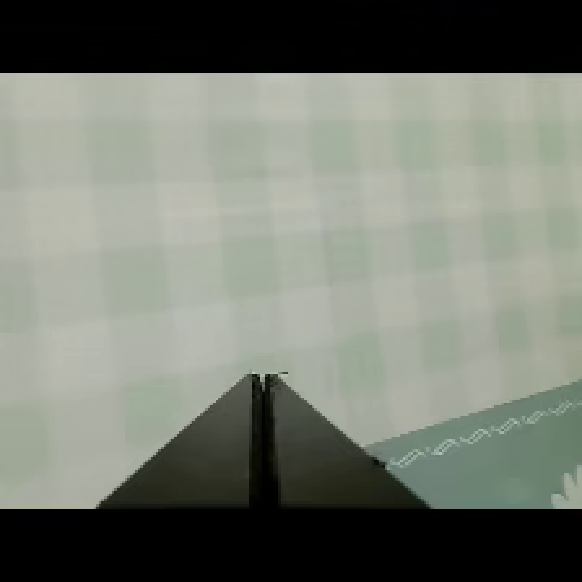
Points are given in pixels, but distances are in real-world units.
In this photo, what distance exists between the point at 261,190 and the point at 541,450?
12.79 inches

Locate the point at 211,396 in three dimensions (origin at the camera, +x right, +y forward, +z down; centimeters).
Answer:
(-3.7, 39.1, 6.0)

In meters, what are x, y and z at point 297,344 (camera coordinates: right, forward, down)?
(0.018, 0.421, 0.029)

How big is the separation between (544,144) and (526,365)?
192 millimetres

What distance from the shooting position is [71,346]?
13.94 inches

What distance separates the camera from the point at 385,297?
457 millimetres

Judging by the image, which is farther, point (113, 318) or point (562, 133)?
point (562, 133)

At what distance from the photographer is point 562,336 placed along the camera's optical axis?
0.54m

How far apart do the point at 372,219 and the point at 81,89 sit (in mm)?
215

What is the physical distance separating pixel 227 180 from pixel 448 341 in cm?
21.3

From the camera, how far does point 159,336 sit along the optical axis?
14.88 inches

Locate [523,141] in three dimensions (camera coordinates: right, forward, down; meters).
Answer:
(0.214, 0.529, -0.135)

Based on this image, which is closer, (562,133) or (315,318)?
(315,318)

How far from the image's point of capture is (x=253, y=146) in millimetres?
413

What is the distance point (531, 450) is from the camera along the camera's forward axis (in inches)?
20.35

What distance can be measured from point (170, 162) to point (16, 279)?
0.12 m

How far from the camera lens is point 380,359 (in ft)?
1.48

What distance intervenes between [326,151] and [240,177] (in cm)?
7.1

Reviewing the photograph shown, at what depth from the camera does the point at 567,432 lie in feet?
1.77

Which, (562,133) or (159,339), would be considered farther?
(562,133)

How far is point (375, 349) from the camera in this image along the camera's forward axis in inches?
17.73
